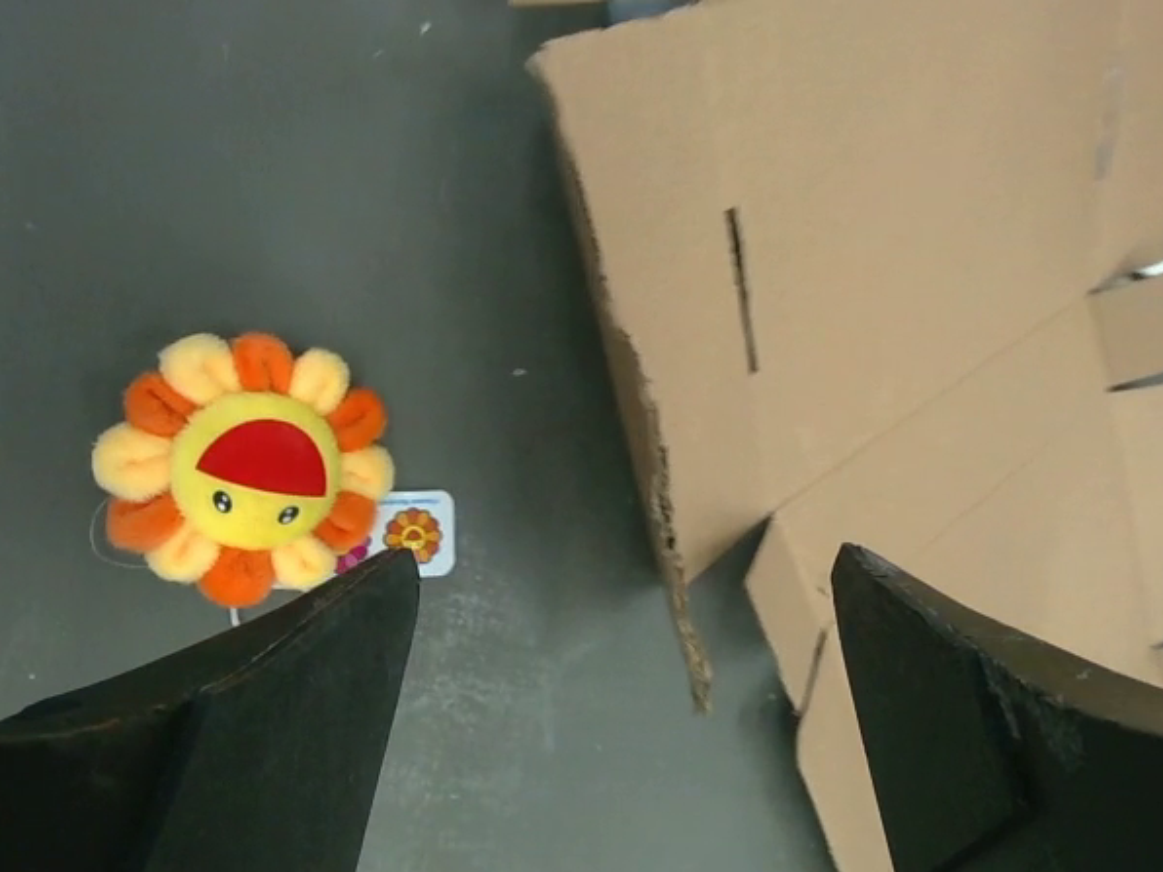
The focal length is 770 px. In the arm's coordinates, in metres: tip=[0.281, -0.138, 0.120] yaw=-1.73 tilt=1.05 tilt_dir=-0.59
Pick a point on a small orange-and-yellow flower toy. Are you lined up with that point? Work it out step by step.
Small orange-and-yellow flower toy: pixel (244, 473)
Going straight down, the gripper lands at: (434, 543)
Gap right in the picture ≈ -0.056 m
Gap up in the picture ≈ 0.020 m
Picture right, in the arm's axes = (cos(yaw), sin(yaw)) = (cos(-1.73), sin(-1.73)) = (-0.159, -0.987)
Picture up, in the arm's axes = (-sin(yaw), cos(yaw)) = (0.987, -0.159)
Move = gap right * picture right + gap up * picture up = -0.056 * (-0.159, -0.987) + 0.020 * (0.987, -0.159) = (0.029, 0.052) m
New position = tip + move = (0.281, -0.138) + (0.029, 0.052) = (0.310, -0.086) m
Distance to move = sqrt(0.029^2 + 0.052^2) = 0.060 m
Lined up (within 0.02 m)? 0.060 >= 0.02, so no
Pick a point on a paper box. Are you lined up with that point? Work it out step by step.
Paper box: pixel (861, 213)
Going straight down, the gripper lands at: (434, 543)
Gap right in the picture ≈ 0.161 m
Gap up in the picture ≈ 0.124 m
Picture right, in the arm's axes = (cos(yaw), sin(yaw)) = (cos(-1.73), sin(-1.73)) = (-0.159, -0.987)
Picture up, in the arm's axes = (-sin(yaw), cos(yaw)) = (0.987, -0.159)
Move = gap right * picture right + gap up * picture up = 0.161 * (-0.159, -0.987) + 0.124 * (0.987, -0.159) = (0.097, -0.179) m
New position = tip + move = (0.281, -0.138) + (0.097, -0.179) = (0.378, -0.317) m
Distance to move = sqrt(0.097^2 + (-0.179)^2) = 0.204 m
Lined up (within 0.02 m)? 0.204 >= 0.02, so no
